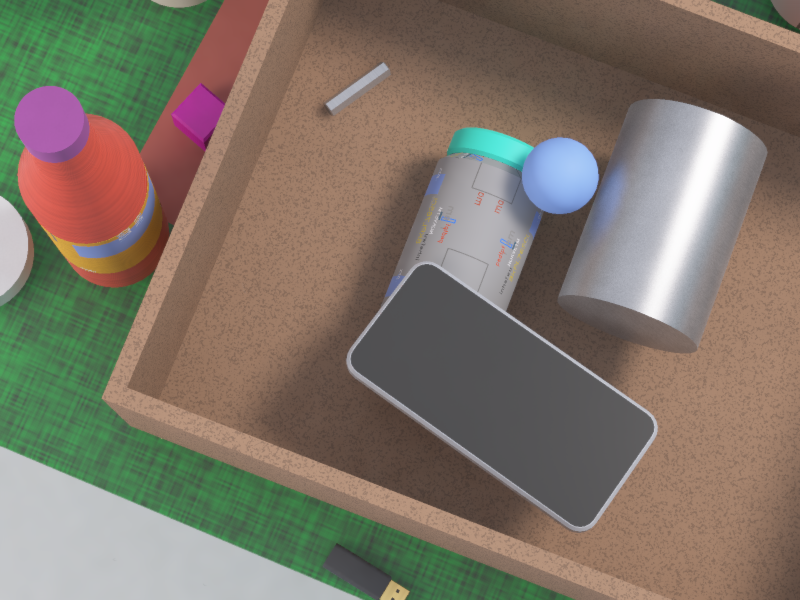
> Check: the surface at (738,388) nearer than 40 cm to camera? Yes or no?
No.
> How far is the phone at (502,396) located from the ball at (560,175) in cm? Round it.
12 cm.
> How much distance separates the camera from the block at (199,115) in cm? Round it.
98 cm.
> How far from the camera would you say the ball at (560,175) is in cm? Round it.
91 cm.
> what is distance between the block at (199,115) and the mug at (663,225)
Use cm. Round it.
27 cm.
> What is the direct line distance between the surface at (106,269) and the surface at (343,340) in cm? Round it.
14 cm.
